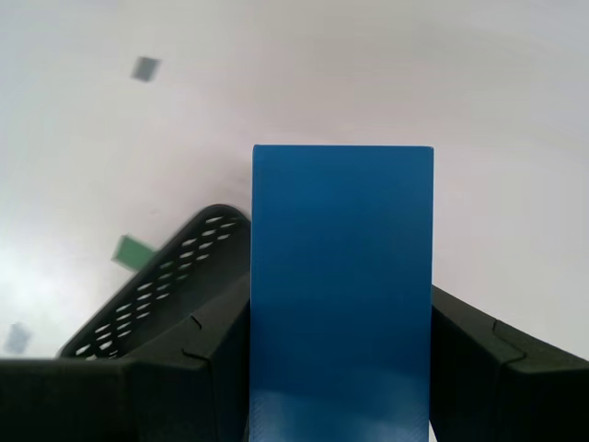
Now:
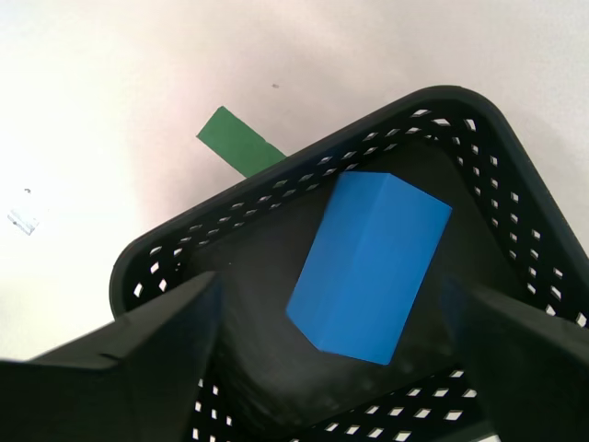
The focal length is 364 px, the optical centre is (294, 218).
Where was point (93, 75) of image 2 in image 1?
out of view
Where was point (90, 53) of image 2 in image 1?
out of view
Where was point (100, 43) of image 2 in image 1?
out of view
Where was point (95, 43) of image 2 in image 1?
out of view
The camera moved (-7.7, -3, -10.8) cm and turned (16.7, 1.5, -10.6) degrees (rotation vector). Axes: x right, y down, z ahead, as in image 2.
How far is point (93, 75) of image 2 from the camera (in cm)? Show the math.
In image 1: out of view, so can't triangulate
Depth by eye ~ 24.3 cm
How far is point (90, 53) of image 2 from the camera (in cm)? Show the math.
In image 1: out of view, so can't triangulate
Depth by eye ~ 24.5 cm
